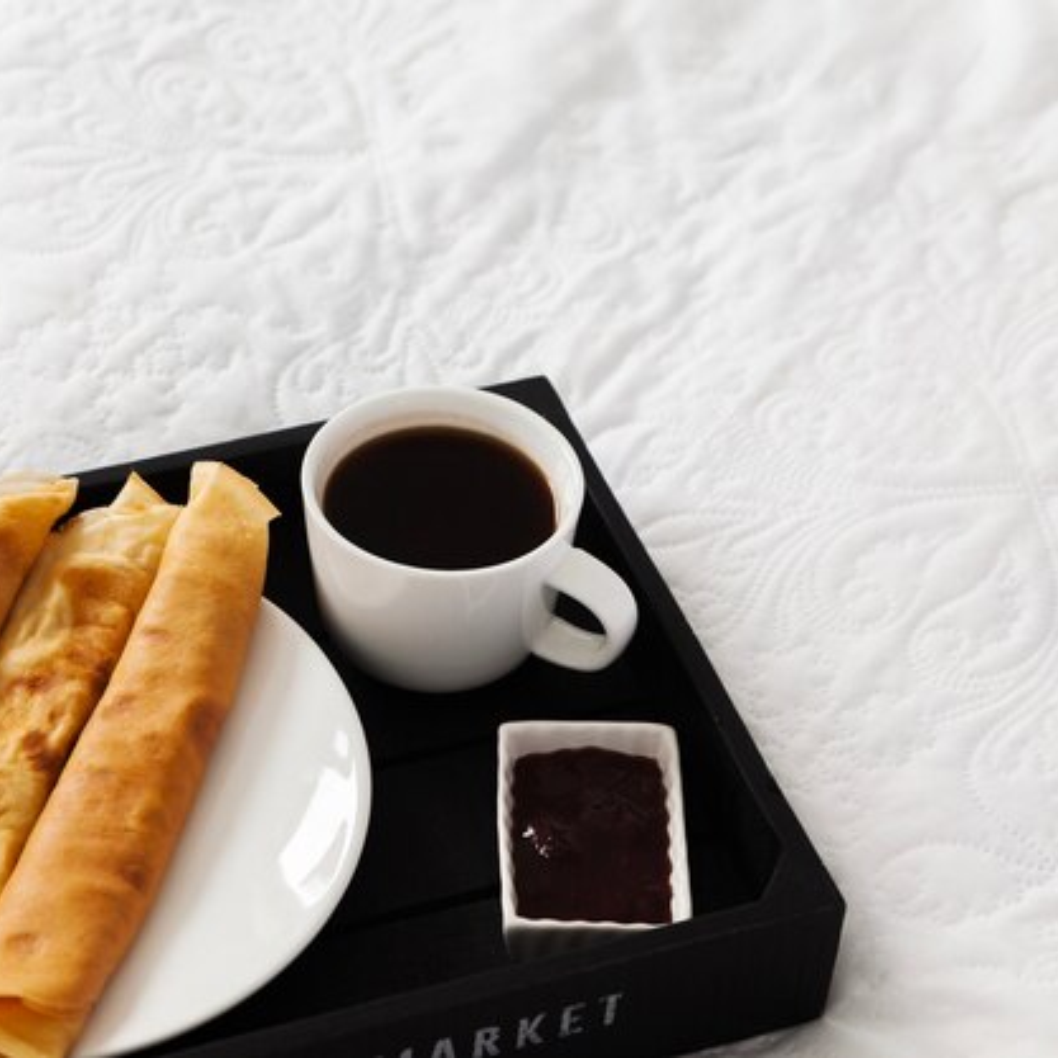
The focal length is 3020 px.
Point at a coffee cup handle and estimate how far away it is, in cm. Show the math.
Pixel: (600, 605)
Edge pixels: (582, 671), (594, 559)
Size in the image = √((594 - 582)² + (671 - 559)²) = 113 px
Actual size ≈ 3.4 cm
Depth = focal length · actual size / size in the image = 3020 · 3.4 / 113 = 90.9 cm
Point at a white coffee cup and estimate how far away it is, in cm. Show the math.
Pixel: (460, 600)
Edge pixels: (308, 445), (600, 668)
Size in the image = √((600 - 308)² + (668 - 445)²) = 367 px
Actual size ≈ 11.2 cm
Depth = focal length · actual size / size in the image = 3020 · 11.2 / 367 = 92.2 cm
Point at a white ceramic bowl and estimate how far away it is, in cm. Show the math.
Pixel: (577, 739)
Edge pixels: (561, 950), (607, 724)
Size in the image = √((607 - 561)² + (950 - 724)²) = 231 px
Actual size ≈ 6.8 cm
Depth = focal length · actual size / size in the image = 3020 · 6.8 / 231 = 88.9 cm
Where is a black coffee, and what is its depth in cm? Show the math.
Pixel: (440, 498)
Edge pixels: (326, 490), (554, 508)
Size in the image = √((554 - 326)² + (508 - 490)²) = 229 px
Actual size ≈ 7.0 cm
Depth = focal length · actual size / size in the image = 3020 · 7.0 / 229 = 92.3 cm
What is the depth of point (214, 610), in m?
0.908
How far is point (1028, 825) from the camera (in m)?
0.949
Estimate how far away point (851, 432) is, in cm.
108.9
